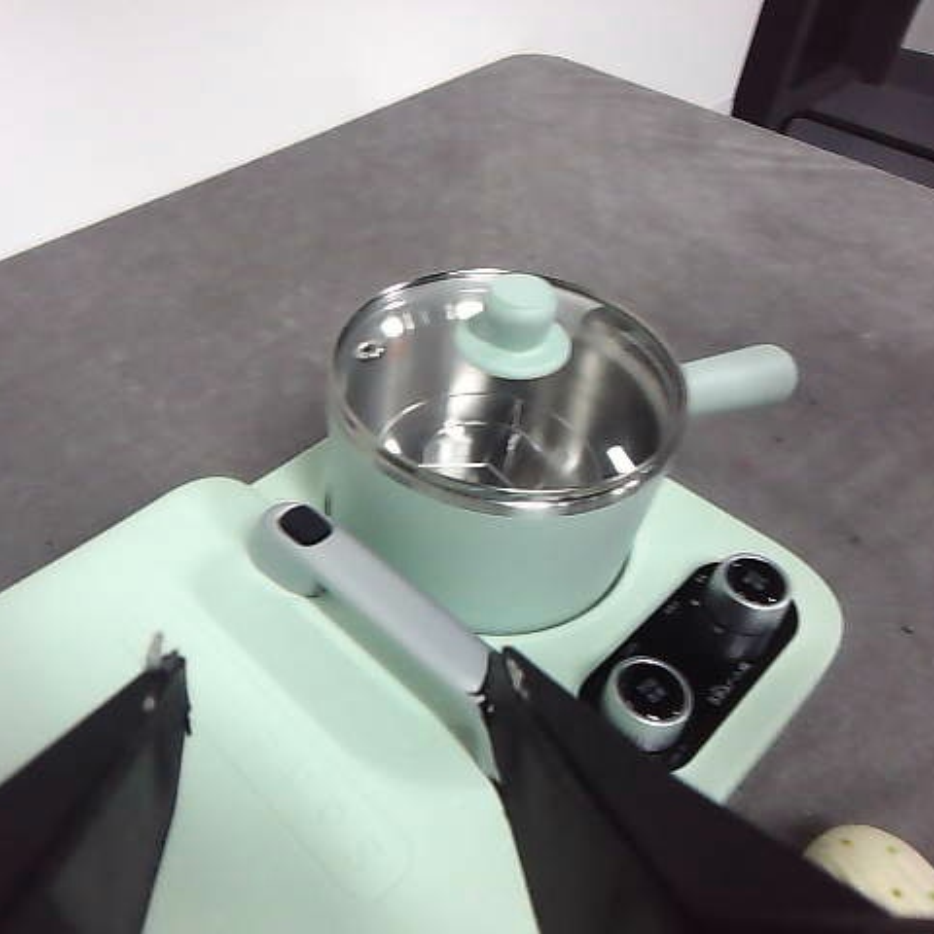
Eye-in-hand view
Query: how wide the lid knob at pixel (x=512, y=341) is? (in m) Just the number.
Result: 0.04
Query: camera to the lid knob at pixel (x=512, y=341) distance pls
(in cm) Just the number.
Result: 37
